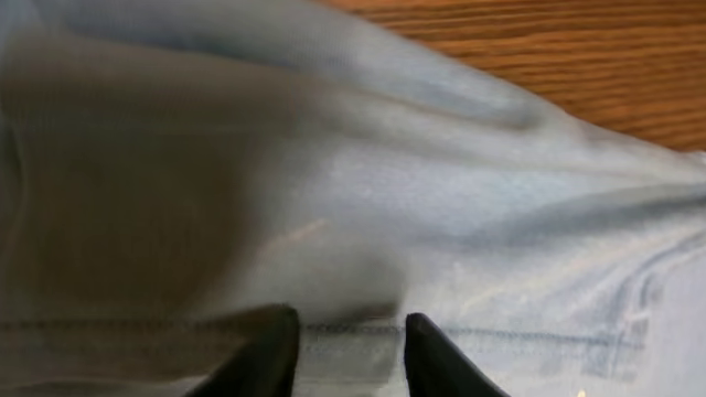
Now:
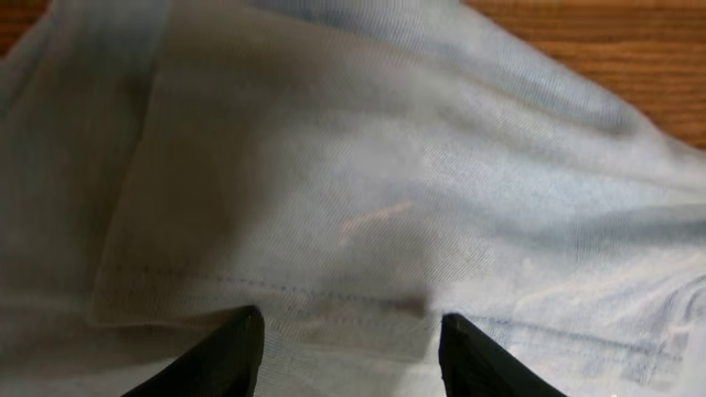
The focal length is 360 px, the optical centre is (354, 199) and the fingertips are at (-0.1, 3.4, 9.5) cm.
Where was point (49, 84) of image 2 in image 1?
out of view
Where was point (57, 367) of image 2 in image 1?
out of view
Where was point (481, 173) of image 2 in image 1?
[398, 180]
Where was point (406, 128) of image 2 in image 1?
[307, 146]
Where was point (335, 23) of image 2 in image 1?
[212, 48]
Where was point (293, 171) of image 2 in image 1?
[195, 200]
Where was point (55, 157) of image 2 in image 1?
out of view
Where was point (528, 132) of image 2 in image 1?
[425, 136]
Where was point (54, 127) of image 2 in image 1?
out of view
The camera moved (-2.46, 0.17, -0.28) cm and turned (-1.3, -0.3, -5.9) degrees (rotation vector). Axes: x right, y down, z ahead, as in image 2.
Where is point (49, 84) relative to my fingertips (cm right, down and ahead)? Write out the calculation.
Match in image 1: out of view, so can't triangulate
Depth ≈ 7.8 cm
Right of the camera = (x - centre x) × depth / focal length = (49 - 354) × 7.8 / 360 = -6.6 cm
Down from the camera = (y - centre y) × depth / focal length = (84 - 199) × 7.8 / 360 = -2.5 cm
Offset = (right, down, depth) - fingertips = (-6.6, -2.5, 7.8) - (-0.1, 3.4, 9.5) = (-6.5, -5.9, -1.7) cm
Between the fingers? no
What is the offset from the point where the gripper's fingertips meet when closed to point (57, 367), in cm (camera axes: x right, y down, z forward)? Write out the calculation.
Match in image 1: out of view, so can't triangulate
Depth ≈ 8.9 cm
Right of the camera ≈ -7.5 cm
Down from the camera ≈ 4.2 cm
Offset = (right, down, depth) - fingertips = (-7.5, 4.2, 8.9) - (-0.1, 3.4, 9.5) = (-7.4, 0.8, -0.6) cm
Between the fingers? no
